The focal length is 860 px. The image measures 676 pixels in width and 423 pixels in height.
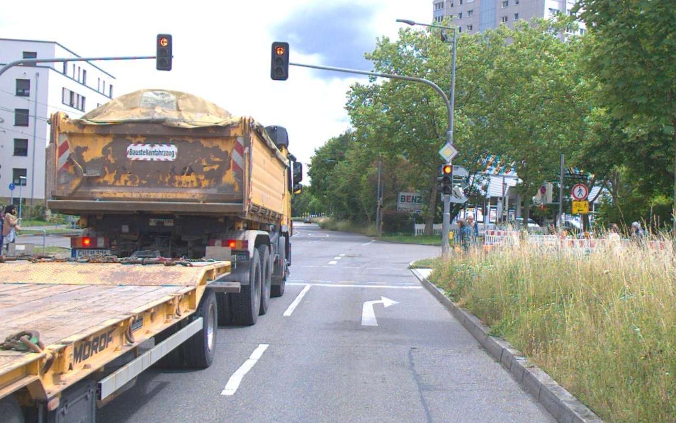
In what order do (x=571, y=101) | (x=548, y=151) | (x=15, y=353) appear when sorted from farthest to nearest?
(x=548, y=151), (x=571, y=101), (x=15, y=353)

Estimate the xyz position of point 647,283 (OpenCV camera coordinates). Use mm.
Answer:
(2943, 657, 8017)

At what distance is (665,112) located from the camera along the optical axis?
1174 centimetres

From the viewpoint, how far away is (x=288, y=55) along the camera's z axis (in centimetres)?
2465

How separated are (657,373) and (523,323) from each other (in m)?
4.85

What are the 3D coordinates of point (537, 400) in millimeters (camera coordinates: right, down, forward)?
(1739, 1567, 7386)

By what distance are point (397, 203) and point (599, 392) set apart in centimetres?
7033

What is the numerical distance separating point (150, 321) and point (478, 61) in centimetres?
5441

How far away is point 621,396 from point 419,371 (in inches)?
130

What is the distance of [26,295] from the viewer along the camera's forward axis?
6470mm

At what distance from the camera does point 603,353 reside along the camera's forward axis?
23.8ft

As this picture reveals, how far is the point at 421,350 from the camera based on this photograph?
10.3 m

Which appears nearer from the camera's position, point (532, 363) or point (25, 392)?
point (25, 392)

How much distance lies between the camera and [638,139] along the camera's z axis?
28961mm

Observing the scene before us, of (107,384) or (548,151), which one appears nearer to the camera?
(107,384)

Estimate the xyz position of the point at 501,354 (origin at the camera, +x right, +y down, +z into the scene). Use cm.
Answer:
(189, 157, 980)

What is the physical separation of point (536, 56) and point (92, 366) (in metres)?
62.3

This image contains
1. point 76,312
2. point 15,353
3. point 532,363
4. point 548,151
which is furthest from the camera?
point 548,151

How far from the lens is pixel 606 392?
6.21 metres

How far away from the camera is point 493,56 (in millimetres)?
59977

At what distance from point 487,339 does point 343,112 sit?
5142 cm

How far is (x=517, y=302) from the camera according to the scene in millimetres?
11217

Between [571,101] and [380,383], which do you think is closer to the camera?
[380,383]
